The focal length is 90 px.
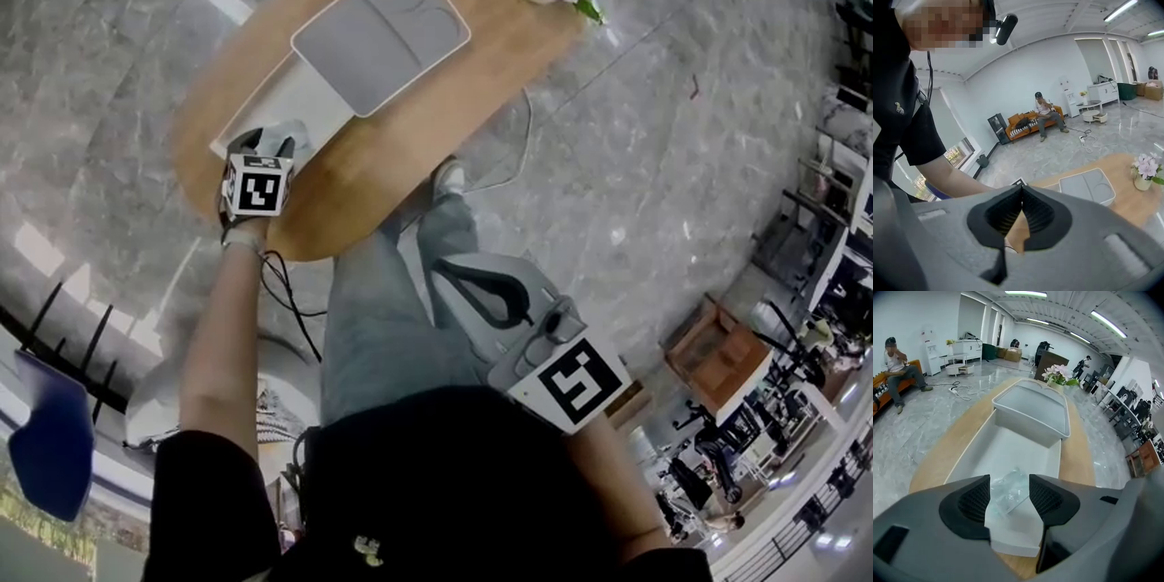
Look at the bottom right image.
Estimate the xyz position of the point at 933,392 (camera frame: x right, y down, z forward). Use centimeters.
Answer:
(-134.4, -70.5, 90.2)

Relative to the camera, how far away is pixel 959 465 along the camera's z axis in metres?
0.127

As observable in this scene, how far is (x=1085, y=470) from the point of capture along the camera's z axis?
0.831ft

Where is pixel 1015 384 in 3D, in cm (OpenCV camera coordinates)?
(-0.6, -18.6, 27.9)

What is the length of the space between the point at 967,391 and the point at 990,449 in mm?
1352

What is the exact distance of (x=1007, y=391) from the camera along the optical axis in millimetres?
236

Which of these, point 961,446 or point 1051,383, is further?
point 1051,383

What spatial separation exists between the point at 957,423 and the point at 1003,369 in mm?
2818

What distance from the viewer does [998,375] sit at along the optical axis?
5.796ft

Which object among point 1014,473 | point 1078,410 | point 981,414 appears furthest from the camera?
point 1078,410

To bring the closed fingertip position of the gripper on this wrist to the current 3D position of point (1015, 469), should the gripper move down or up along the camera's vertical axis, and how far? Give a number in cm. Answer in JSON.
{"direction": "down", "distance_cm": 2.7}

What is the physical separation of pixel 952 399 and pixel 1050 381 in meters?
1.198

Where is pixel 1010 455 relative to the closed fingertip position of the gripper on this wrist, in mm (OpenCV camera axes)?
(-15, -3, 100)

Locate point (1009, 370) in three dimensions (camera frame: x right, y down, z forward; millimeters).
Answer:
(-238, -1940, 2154)

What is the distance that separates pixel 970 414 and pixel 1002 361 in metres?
4.272

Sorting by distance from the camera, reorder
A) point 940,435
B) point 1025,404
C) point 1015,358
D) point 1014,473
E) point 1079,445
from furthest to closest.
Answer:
point 1015,358, point 940,435, point 1079,445, point 1025,404, point 1014,473

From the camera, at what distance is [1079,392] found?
289.6 cm

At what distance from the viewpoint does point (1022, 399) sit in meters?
0.228

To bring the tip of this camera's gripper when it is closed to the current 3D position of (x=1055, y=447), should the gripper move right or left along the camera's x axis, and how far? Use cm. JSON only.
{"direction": "right", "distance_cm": 9.3}

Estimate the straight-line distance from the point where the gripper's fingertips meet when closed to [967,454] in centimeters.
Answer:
9.7

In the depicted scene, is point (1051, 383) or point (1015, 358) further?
point (1015, 358)

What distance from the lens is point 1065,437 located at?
0.187 metres

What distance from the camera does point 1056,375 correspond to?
43.2 cm

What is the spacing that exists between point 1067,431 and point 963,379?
1985mm

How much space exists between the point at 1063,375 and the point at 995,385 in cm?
132.2

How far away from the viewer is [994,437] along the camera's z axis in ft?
0.729

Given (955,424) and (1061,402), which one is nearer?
(955,424)
